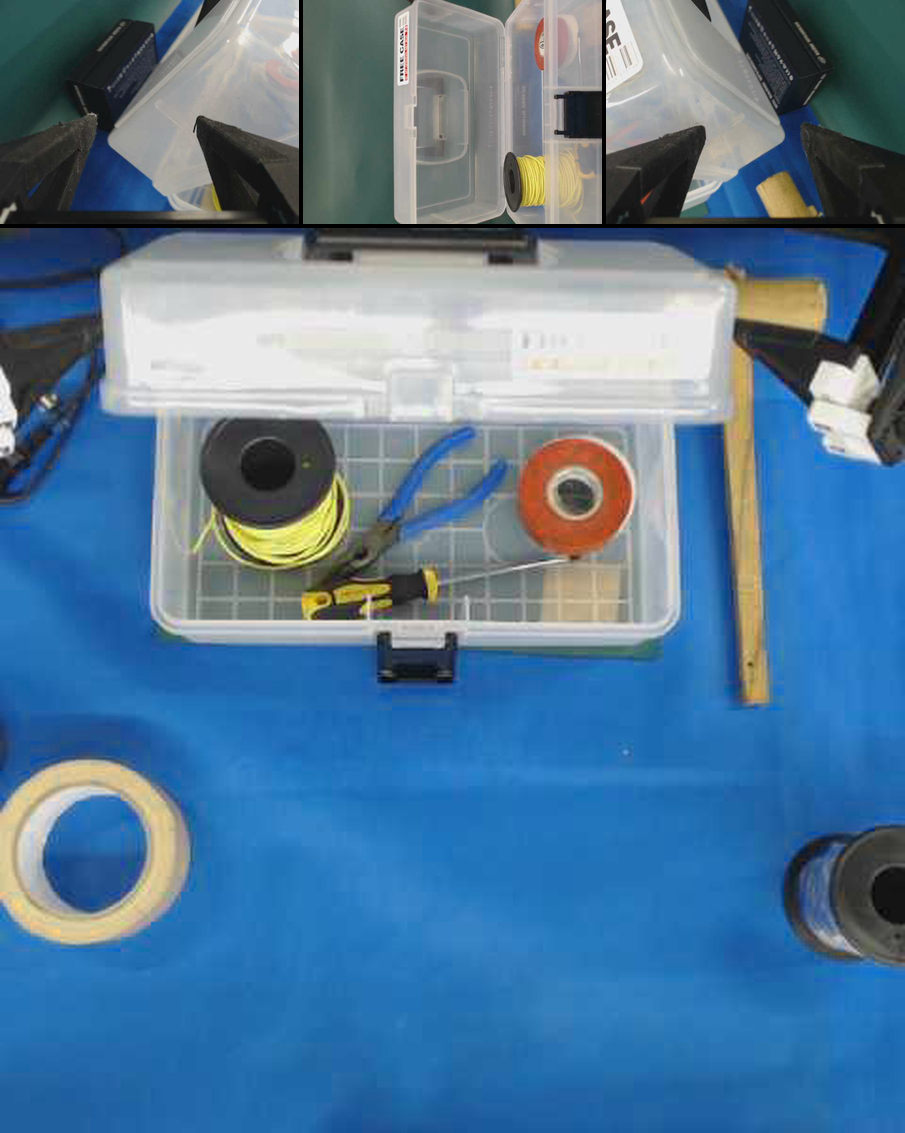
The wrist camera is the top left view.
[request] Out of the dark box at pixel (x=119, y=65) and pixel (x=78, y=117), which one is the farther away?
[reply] pixel (x=78, y=117)
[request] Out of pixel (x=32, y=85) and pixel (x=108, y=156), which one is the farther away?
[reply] pixel (x=108, y=156)
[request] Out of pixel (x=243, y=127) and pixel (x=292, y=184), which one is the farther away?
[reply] pixel (x=243, y=127)
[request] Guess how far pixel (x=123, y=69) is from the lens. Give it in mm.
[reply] 349
